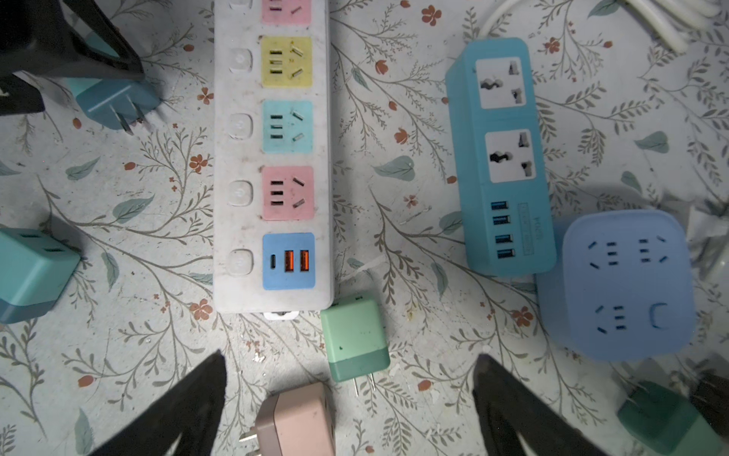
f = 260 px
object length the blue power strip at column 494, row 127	15.8 cm.
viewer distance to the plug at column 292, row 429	16.6 cm.
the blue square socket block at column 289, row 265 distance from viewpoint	17.0 cm.
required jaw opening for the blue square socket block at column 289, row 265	3.3 cm.
